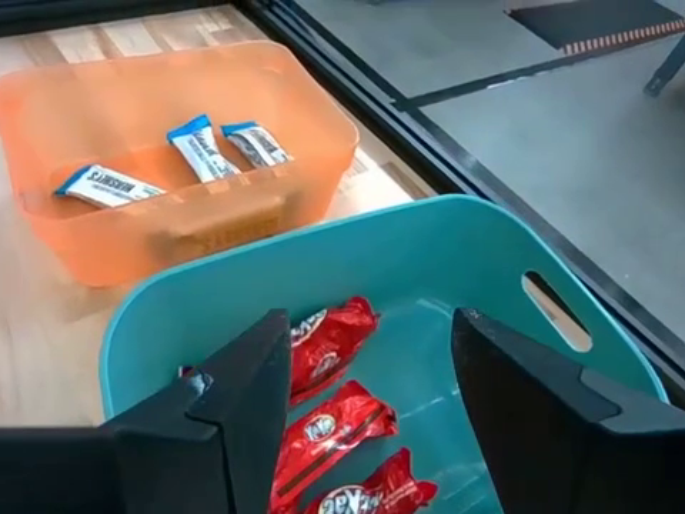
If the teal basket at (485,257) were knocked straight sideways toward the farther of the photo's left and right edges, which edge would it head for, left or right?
left
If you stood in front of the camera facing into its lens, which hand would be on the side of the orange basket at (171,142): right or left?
right
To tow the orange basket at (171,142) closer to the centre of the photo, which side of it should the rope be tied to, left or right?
right
